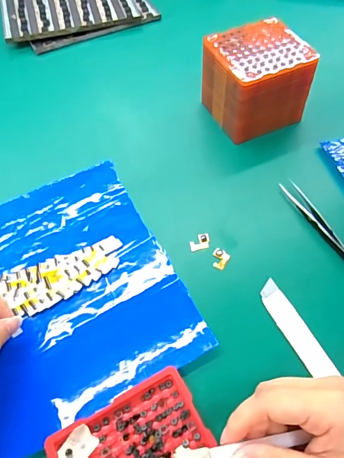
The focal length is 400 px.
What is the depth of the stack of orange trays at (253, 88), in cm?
42.5
